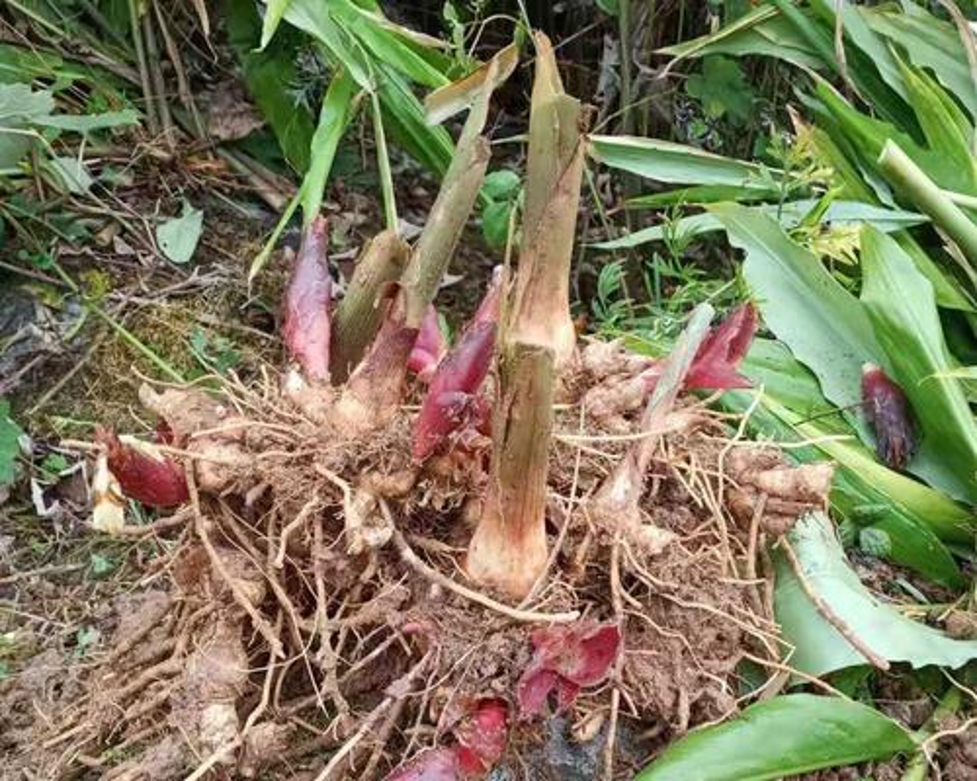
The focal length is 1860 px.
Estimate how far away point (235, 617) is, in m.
1.204
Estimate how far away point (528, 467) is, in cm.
114.4
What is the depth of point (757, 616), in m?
1.246
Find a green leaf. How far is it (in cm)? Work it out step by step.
Pixel: (786, 219)
Edge pixels: (598, 246), (923, 215)
Span in pixels = √((923 − 598)² + (246 − 215)²) = 326 px
Real span ≈ 27.1 cm
Depth = focal length × real span ÷ span in pixels = 1860 × 27.1 ÷ 326 = 154.6 cm
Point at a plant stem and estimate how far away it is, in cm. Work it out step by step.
Pixel: (550, 213)
Edge pixels: (546, 38), (557, 369)
Span in pixels = √((557 − 546)² + (369 − 38)²) = 331 px
Real span ≈ 20.7 cm
Depth = focal length × real span ÷ span in pixels = 1860 × 20.7 ÷ 331 = 116.3 cm
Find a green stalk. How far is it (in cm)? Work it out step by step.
Pixel: (452, 202)
Edge pixels: (409, 327), (505, 49)
Span in pixels = √((505 − 409)² + (327 − 49)²) = 294 px
Real span ≈ 19.4 cm
Depth = focal length × real span ÷ span in pixels = 1860 × 19.4 ÷ 294 = 122.7 cm
